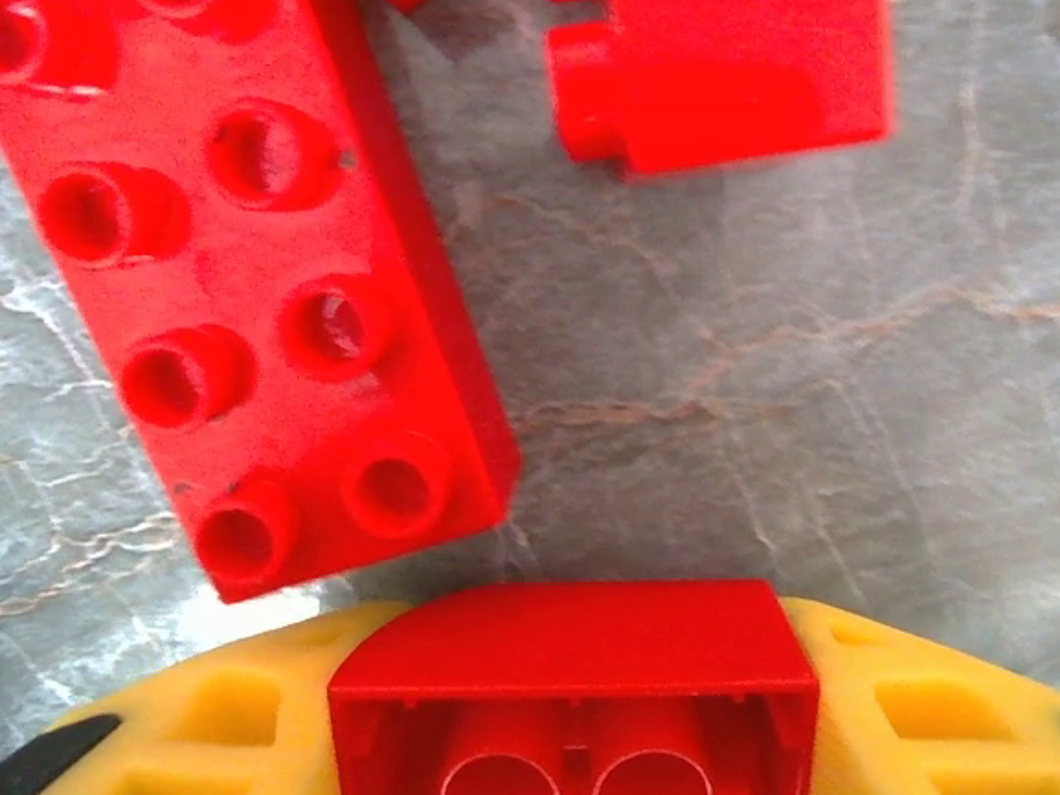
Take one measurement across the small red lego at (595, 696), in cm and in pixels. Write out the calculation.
True span ≈ 4.6 cm
Opposite edges: (329, 696), (818, 696)
Apparent span = 818 − 329 = 489 px
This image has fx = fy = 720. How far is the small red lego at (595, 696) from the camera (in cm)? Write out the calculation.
Distance from the camera = focal length × true span ÷ apparent span = 720 × 4.6 ÷ 489 = 6.8 cm
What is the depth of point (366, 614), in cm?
8.6
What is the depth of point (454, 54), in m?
0.08
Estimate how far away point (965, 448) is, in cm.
9.0
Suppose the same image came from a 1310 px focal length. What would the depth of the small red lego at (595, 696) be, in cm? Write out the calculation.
Distance from the camera = focal length × true span ÷ apparent span = 1310 × 4.6 ÷ 489 = 12.3 cm
